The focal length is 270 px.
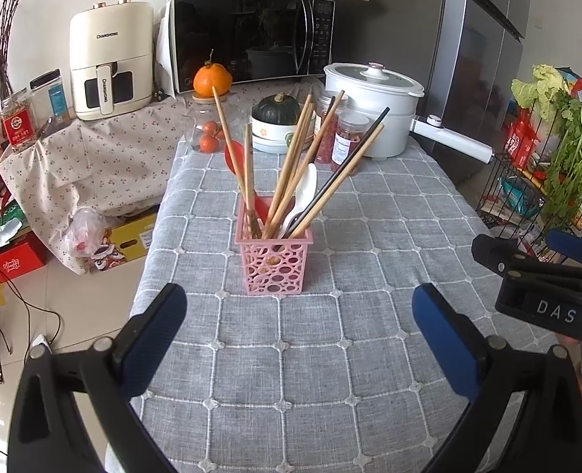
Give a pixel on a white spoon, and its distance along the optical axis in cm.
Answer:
(306, 188), 28.2 cm

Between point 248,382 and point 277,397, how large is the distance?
34 mm

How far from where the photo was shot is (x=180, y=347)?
0.886 feet

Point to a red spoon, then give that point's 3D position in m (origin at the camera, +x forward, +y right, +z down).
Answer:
[238, 150], at (0.285, -0.059, -0.094)

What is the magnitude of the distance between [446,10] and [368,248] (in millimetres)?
671

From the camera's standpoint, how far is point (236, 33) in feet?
1.628

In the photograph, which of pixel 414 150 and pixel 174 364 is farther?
pixel 414 150

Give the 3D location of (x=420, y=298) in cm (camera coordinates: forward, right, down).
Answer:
(10.1, 5.3, 2.7)

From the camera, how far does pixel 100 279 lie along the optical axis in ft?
2.159

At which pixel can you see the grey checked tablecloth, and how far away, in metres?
(354, 372), 0.261 metres

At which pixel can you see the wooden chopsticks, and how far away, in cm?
(293, 162), 29.4 cm

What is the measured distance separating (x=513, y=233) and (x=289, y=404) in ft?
1.961

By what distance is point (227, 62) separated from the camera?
54.1 centimetres

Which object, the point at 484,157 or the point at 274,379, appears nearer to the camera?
the point at 274,379

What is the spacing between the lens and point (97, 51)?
0.379 metres

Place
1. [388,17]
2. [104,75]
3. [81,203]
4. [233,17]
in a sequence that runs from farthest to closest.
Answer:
[388,17]
[81,203]
[233,17]
[104,75]

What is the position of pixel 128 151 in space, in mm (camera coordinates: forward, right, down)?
(577, -422, -207)

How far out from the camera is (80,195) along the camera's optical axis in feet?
1.757

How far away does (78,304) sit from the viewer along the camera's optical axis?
0.589 metres

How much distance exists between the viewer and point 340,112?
1.530 feet

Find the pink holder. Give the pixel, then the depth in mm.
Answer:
[274, 259], 286 mm

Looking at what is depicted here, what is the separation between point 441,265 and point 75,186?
0.816 metres
